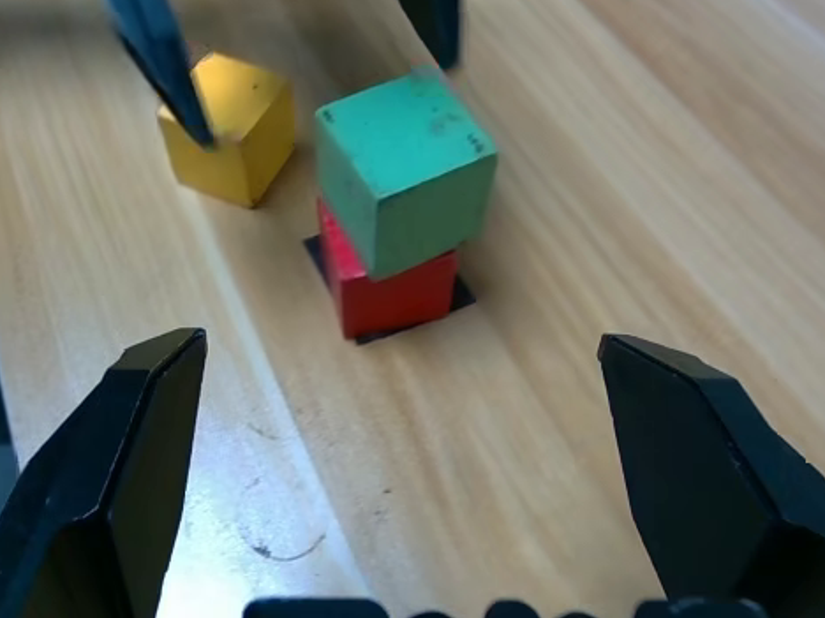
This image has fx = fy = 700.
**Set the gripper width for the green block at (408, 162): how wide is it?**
About 0.053 meters.

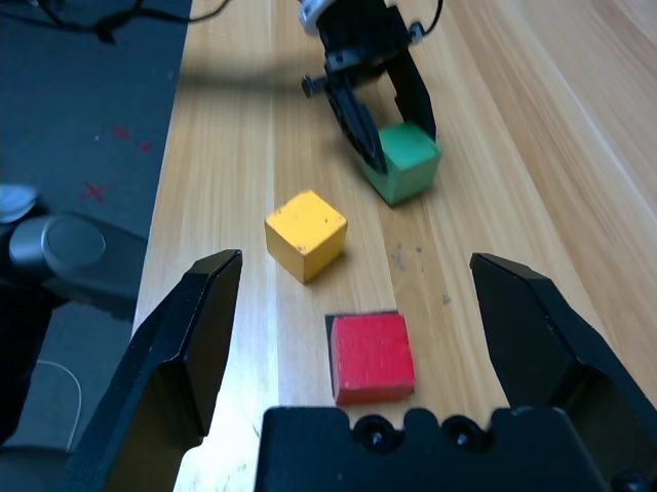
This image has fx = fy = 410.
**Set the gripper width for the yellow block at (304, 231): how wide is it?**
About 0.052 meters.

